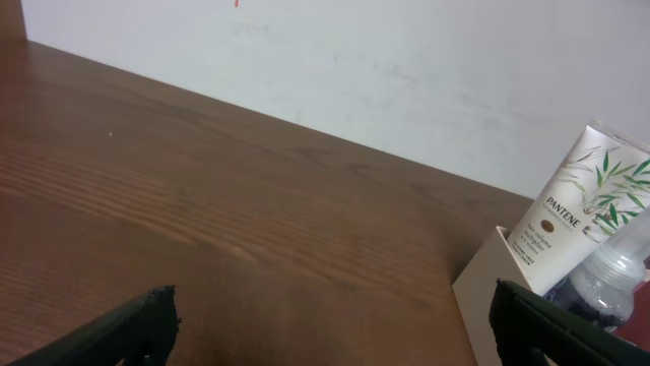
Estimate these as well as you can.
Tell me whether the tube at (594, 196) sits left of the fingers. No
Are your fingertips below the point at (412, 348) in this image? No.
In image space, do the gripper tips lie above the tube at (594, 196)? No.
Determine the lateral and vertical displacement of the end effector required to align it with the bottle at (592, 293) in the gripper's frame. Shift 8.4 inches to the right and 4.8 inches down.
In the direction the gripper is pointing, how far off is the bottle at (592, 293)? 5.0 inches more.
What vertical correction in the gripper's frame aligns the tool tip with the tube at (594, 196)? The up/down move of the end effector in its own frame that lines it up with the tube at (594, 196) is 1.7 inches down.
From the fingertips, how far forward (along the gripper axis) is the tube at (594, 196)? Roughly 5.7 inches ahead of the tips.
